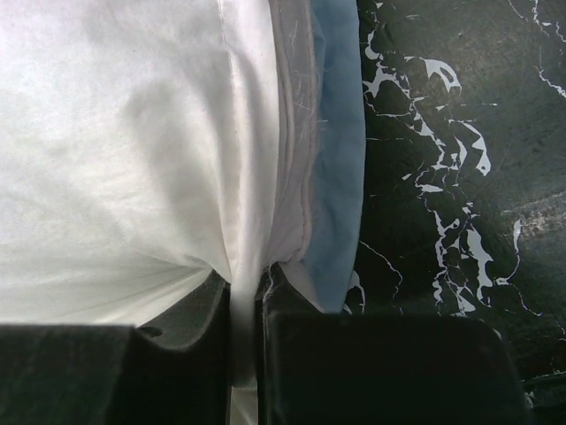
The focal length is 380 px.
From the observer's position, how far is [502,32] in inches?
8.60

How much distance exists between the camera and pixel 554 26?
209mm

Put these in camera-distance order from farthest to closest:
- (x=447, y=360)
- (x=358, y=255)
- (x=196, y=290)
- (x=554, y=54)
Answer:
1. (x=358, y=255)
2. (x=554, y=54)
3. (x=196, y=290)
4. (x=447, y=360)

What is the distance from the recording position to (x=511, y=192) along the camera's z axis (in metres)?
0.230

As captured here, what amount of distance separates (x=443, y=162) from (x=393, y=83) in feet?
0.194

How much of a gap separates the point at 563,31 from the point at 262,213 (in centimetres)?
20.8

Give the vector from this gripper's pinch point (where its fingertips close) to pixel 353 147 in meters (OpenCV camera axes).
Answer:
(0.057, -0.060, 0.094)

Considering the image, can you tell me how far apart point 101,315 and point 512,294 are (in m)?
0.230

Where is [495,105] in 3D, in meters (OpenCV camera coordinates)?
(0.123, -0.062, 0.226)

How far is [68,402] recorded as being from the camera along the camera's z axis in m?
0.029

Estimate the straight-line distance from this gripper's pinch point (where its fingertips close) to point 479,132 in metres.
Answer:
0.168

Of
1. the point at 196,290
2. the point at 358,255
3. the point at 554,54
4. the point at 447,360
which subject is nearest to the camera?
the point at 447,360

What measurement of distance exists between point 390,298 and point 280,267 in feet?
0.555

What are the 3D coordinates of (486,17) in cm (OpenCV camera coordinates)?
(11.5, -11.0, 22.0)

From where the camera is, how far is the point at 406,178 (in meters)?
0.253

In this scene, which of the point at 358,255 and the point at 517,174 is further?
the point at 358,255

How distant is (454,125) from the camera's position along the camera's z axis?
0.236 meters

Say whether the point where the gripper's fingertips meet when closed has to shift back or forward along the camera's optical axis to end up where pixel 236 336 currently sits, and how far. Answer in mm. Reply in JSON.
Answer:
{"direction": "back", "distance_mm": 46}

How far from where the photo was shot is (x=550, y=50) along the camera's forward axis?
0.211 metres

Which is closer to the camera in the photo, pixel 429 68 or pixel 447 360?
pixel 447 360

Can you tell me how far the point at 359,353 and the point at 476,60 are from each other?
0.242m

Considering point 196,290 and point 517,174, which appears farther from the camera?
point 517,174

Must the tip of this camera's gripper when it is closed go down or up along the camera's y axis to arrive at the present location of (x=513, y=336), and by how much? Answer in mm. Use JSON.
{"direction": "down", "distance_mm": 58}

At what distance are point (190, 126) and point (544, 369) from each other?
257 mm

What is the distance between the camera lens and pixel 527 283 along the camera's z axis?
0.233 m

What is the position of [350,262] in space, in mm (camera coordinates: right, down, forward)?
(43, 32, 246)

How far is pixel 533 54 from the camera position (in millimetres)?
214
